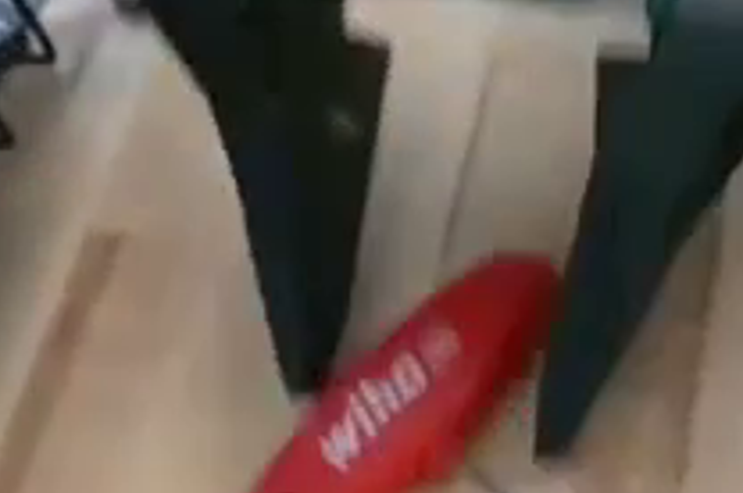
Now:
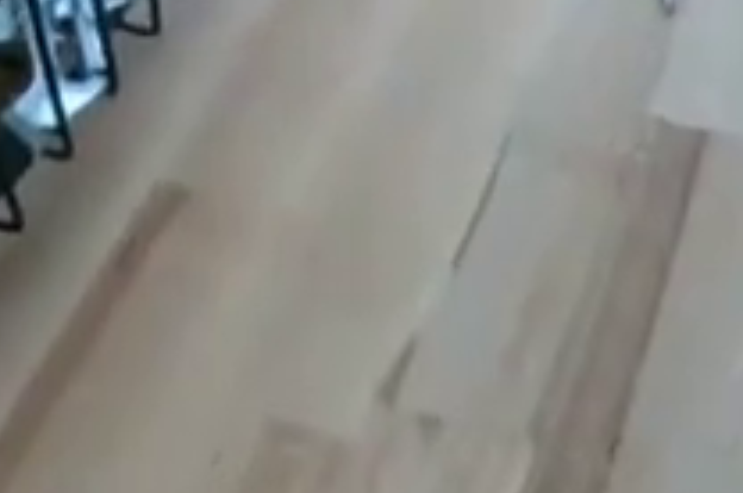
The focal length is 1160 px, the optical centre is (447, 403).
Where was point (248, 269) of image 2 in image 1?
[195, 320]
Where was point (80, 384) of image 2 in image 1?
out of view
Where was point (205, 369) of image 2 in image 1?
[156, 463]
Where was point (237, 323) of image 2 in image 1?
[188, 393]
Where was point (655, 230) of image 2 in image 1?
hidden
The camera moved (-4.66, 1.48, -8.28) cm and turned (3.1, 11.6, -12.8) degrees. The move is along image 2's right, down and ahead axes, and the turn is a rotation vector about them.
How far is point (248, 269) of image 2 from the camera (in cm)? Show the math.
In image 1: (195, 320)
Lens distortion: small
Corrected for the turn = (195, 320) rotated by (-3.1, -11.6, 12.8) degrees = (-43, 295)
Shift in x = -43 - 248 = -291 px
Pixels from centre = -43 - 447 = -490 px
Depth = (focal length × move right - pixels from centre × move ahead) / shift = (1160 × (-4.66) - (-490) × (-8.28)) / (-291) = (-5405.6 - 4057.2) / (-291) = -9462.8 / (-291) = 32.5 cm
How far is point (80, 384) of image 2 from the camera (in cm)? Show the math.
In image 1: out of view, so can't triangulate
Depth ≈ 30.6 cm
